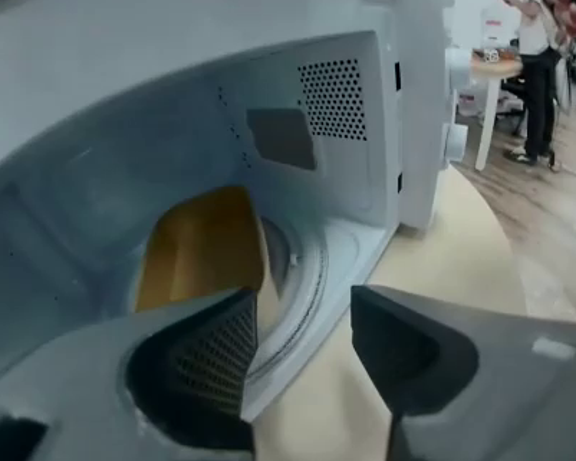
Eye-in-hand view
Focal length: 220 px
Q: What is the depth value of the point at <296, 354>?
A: The point at <296, 354> sits about 15.5cm away.
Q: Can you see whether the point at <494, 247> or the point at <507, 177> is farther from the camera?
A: The point at <507, 177> sits farther back.
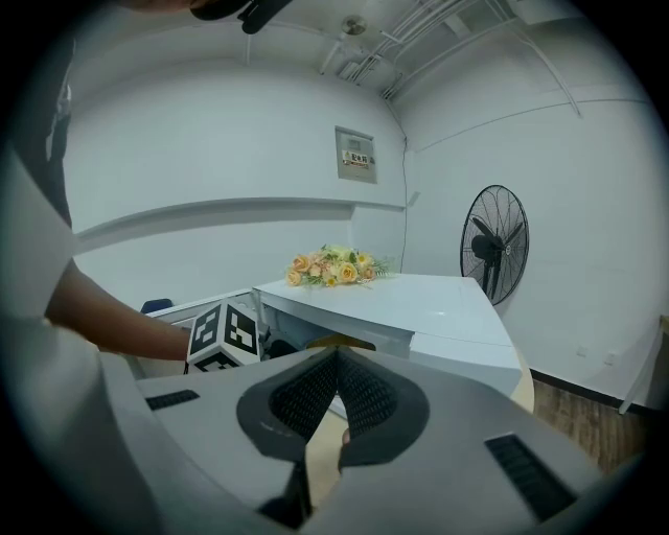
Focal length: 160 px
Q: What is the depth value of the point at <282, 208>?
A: The point at <282, 208> sits about 125.6cm away.
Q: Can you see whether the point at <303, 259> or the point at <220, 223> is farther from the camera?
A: The point at <220, 223> sits farther back.
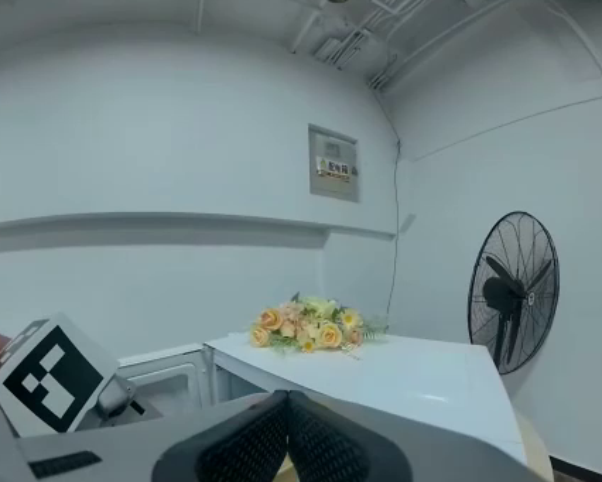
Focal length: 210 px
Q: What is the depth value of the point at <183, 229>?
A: The point at <183, 229> sits about 121.2cm away.
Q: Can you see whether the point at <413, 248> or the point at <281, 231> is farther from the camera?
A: The point at <413, 248> sits farther back.
